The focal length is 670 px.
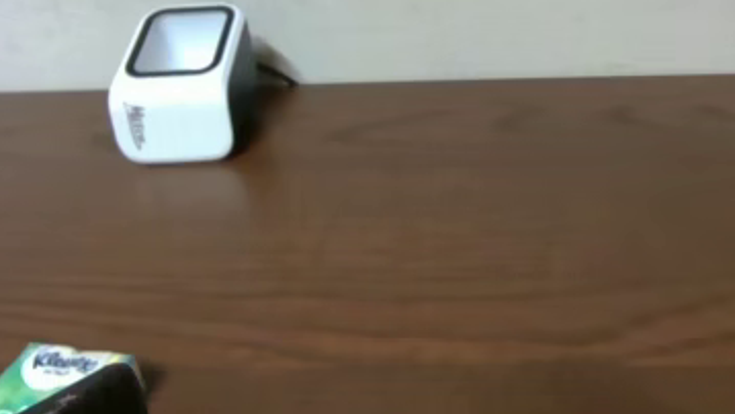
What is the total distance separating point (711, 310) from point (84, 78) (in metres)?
0.58

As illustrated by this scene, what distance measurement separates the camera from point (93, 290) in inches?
16.18

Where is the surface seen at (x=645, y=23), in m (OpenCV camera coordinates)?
(0.237, -0.156, 0.531)

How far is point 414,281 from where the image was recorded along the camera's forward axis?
1.227 feet

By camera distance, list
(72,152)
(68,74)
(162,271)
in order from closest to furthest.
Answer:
1. (162,271)
2. (72,152)
3. (68,74)

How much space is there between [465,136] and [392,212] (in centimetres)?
11.1

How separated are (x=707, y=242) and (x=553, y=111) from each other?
7.68 inches

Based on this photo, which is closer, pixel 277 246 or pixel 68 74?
pixel 277 246

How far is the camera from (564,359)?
30.9 cm

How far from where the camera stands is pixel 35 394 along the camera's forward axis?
0.31 metres

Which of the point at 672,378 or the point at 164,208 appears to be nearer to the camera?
the point at 672,378

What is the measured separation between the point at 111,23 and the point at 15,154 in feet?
0.47

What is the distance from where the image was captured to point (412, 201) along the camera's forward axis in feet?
1.45

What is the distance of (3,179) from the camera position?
1.787 feet

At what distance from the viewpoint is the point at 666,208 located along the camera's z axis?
1.299ft

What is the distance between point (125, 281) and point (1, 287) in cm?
7.5

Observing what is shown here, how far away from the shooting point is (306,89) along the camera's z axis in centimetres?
62.4

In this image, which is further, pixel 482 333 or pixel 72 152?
pixel 72 152

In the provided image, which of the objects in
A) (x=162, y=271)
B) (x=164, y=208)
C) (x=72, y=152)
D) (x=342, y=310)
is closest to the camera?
(x=342, y=310)

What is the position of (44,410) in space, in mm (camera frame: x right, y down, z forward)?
(-37, 24, 86)

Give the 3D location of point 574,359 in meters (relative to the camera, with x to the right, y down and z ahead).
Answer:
(0.099, 0.073, 0.308)

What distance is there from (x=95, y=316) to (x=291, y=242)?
112 millimetres

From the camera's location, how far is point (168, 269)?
1.370ft
